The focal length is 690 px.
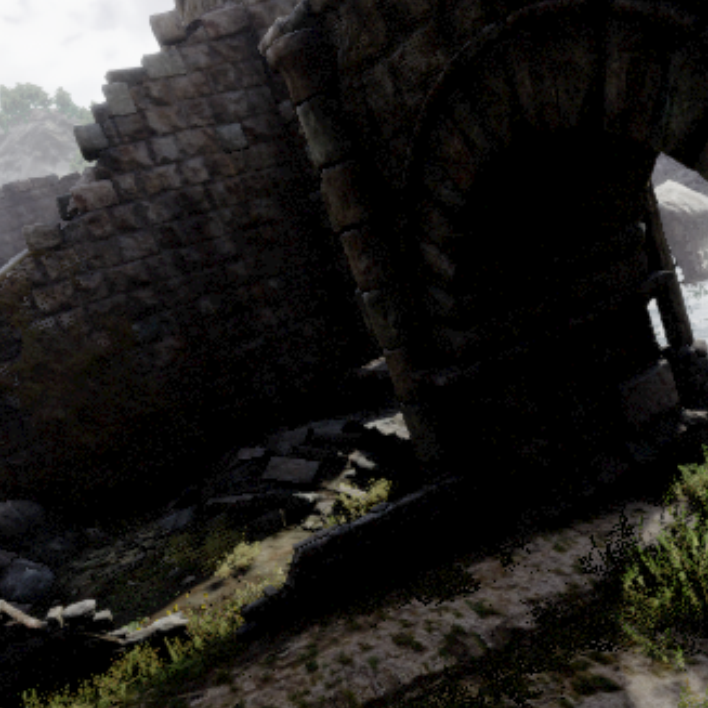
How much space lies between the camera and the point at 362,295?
7.28 m

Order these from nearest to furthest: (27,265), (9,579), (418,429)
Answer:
(418,429), (9,579), (27,265)

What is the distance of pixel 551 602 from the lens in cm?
539

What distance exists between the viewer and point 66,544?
1002cm

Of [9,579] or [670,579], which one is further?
[9,579]

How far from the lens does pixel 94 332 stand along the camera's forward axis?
36.4 feet

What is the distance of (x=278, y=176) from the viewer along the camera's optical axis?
1167cm

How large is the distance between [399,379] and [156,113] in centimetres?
646

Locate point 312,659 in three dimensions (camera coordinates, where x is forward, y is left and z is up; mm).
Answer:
(5396, 271, -2314)

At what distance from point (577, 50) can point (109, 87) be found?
8.72 metres

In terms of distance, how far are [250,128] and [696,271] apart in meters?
24.2

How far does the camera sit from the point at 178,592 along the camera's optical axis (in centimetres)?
784

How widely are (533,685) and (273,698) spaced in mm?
1842

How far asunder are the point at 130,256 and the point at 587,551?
27.0 feet

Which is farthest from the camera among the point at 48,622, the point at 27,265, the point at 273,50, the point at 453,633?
the point at 27,265

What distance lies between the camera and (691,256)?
96.1ft

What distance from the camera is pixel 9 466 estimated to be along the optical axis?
35.6 ft

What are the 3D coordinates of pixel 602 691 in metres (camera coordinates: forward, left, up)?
(4.18, -1.58, -2.14)

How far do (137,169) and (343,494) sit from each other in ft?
19.3

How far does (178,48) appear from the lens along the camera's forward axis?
1114 centimetres

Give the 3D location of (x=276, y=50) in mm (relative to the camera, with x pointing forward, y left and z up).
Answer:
(6685, 672, 2832)

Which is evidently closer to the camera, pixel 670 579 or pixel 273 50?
pixel 670 579

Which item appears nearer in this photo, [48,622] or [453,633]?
[453,633]
